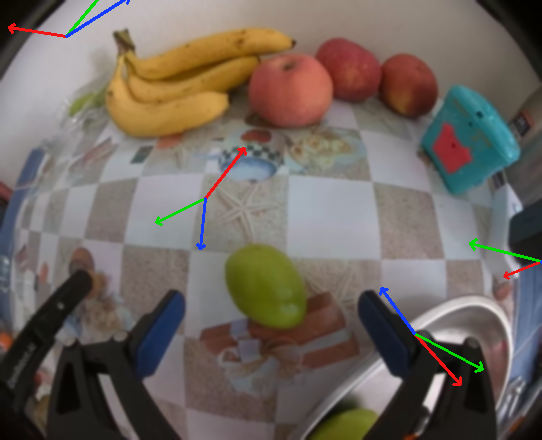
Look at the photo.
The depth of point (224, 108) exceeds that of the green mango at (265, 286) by 5.9cm.
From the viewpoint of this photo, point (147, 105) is 15.6cm away.
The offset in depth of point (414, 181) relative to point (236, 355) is 3.1cm.
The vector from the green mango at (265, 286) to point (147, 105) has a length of 20.8cm.
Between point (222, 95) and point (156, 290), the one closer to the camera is point (156, 290).
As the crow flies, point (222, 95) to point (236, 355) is 20.8cm.
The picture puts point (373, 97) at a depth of 19.0cm.
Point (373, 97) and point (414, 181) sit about 12.4cm from each other.
